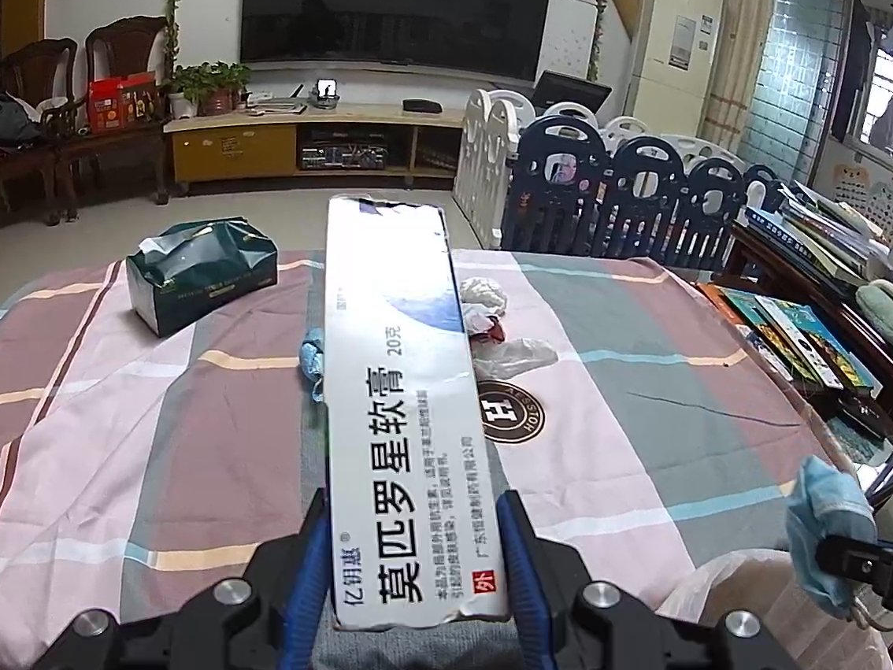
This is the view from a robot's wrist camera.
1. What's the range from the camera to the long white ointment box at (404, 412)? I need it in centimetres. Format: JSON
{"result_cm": 12.0}
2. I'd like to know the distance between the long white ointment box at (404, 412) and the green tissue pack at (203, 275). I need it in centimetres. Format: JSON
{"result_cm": 41.9}
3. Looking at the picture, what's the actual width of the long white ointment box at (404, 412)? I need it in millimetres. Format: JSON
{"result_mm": 39}
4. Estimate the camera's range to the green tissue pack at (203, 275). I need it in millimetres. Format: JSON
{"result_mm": 459}
